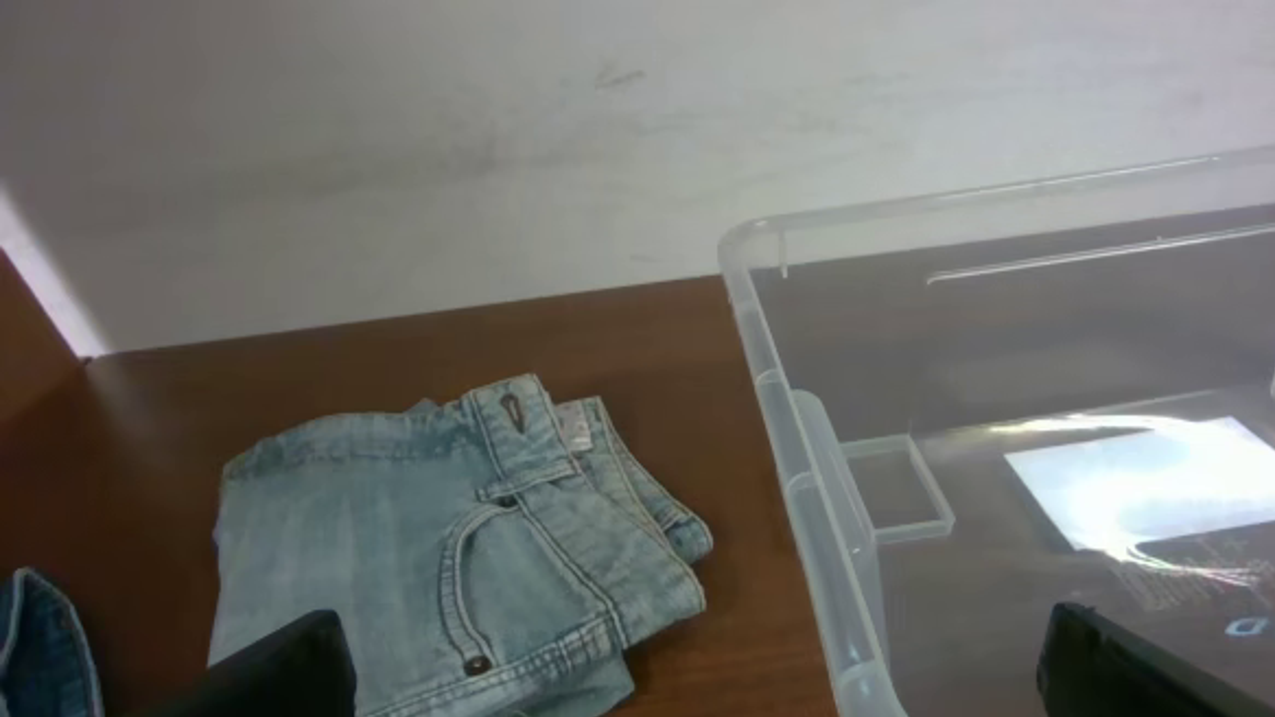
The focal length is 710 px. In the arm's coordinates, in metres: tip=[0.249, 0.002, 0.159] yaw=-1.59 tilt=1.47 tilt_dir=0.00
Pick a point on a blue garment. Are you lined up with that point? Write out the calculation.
Blue garment: pixel (434, 521)
Spot straight below the gripper: below the image
Gap right in the image ≈ -0.148 m
Gap up in the image ≈ 0.193 m
Image right, in the arm's axes = (cos(yaw), sin(yaw)) = (cos(-1.59), sin(-1.59)) = (-0.019, -1.000)
Image up, in the arm's axes = (-sin(yaw), cos(yaw)) = (1.000, -0.019)
Move = gap right × image right + gap up × image up = -0.148 × (-0.019, -1.000) + 0.193 × (1.000, -0.019) = (0.196, 0.144) m
Target = tip + move = (0.249, 0.002) + (0.196, 0.144) = (0.445, 0.146) m
Length of the move = √(0.196² + 0.144²) = 0.243 m
Lined up (within 0.02 m)? 0.243 ≥ 0.02, so no
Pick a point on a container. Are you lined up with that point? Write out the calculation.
Container: pixel (1077, 359)
Spot straight below the gripper: below the image
Gap right in the image ≈ 0.187 m
Gap up in the image ≈ 0.272 m
Image right, in the arm's axes = (cos(yaw), sin(yaw)) = (cos(-1.59), sin(-1.59)) = (-0.019, -1.000)
Image up, in the arm's axes = (-sin(yaw), cos(yaw)) = (1.000, -0.019)
Move = gap right × image right + gap up × image up = 0.187 × (-0.019, -1.000) + 0.272 × (1.000, -0.019) = (0.268, -0.192) m
Target = tip + move = (0.249, 0.002) + (0.268, -0.192) = (0.517, -0.190) m
Length of the move = √(0.268² + (-0.192)²) = 0.330 m
Lined up (within 0.02 m)? 0.330 ≥ 0.02, so no
